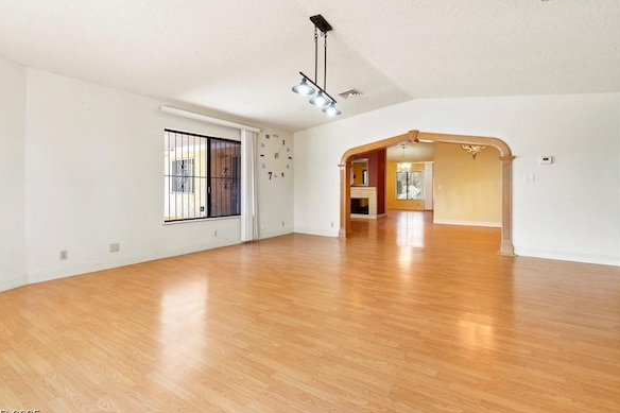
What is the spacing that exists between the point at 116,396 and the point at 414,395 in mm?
1703

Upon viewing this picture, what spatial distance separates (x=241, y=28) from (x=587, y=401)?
3991 millimetres

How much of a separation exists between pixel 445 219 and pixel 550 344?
27.1 feet

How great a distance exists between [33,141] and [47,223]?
1.04 metres

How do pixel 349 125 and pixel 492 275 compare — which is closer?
pixel 492 275

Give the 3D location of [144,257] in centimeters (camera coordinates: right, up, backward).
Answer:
(-270, -83, -508)

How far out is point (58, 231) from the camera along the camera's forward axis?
412cm

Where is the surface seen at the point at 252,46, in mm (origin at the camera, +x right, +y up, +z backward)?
(-671, 1876, -3524)

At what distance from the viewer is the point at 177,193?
586cm

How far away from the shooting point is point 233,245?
657 centimetres

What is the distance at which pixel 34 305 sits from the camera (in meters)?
3.19

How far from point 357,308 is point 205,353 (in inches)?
57.6

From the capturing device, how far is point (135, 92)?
4799 mm

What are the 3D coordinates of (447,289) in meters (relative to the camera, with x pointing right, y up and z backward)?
(1.64, -0.98, -3.56)

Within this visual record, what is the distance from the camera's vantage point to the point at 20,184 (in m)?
3.77

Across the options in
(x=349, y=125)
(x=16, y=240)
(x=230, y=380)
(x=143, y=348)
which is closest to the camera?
(x=230, y=380)

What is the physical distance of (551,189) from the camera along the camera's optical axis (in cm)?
503

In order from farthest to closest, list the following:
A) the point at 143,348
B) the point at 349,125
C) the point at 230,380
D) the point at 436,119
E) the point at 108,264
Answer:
the point at 349,125, the point at 436,119, the point at 108,264, the point at 143,348, the point at 230,380

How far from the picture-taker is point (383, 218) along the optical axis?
11454 mm

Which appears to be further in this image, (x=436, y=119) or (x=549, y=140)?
(x=436, y=119)

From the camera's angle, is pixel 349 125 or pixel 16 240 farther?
pixel 349 125

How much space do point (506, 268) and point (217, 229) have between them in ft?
17.3

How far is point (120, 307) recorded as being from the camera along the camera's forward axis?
3124 millimetres
